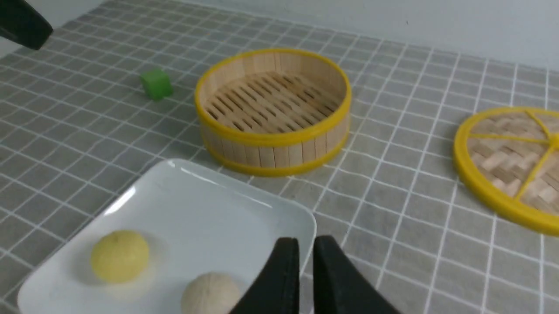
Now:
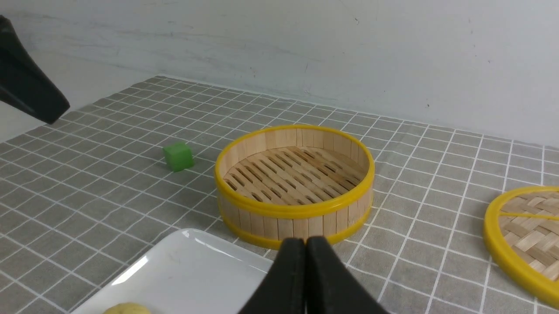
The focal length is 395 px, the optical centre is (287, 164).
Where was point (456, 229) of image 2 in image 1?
[427, 151]
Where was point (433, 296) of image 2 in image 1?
[403, 214]
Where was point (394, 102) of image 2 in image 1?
[375, 20]
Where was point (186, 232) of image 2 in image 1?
[171, 162]
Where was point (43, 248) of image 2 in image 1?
[33, 181]
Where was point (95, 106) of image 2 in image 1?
[64, 30]
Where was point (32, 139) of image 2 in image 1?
[4, 69]
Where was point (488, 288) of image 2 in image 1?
[453, 206]
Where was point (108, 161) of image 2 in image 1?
[86, 90]
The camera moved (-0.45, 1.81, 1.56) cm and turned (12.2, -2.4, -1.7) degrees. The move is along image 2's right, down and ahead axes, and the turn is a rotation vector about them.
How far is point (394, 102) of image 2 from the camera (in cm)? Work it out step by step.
Match in image 1: (375, 20)
Lens distortion: small
Corrected for the turn = (375, 20) rotated by (-12.2, 2.4, 1.7) degrees = (390, 111)
Disparity in y = 111 − 102 = 9 px, too small to triangulate
Estimated depth ≈ 79.3 cm
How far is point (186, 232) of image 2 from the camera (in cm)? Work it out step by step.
Match in image 1: (171, 162)
Lens distortion: small
Corrected for the turn = (171, 162) rotated by (-12.2, 2.4, 1.7) degrees = (185, 244)
Disparity in y = 244 − 232 = 12 px
Pixels from centre = 244 − 164 = 80 px
Depth = (focal length × move down − pixels from centre × move ahead) ÷ disparity = (395 × 1.81 − 80 × 1.56) ÷ 12 = (714.95 − 124.8) ÷ 12 = 590.15 ÷ 12 = 49.2 cm
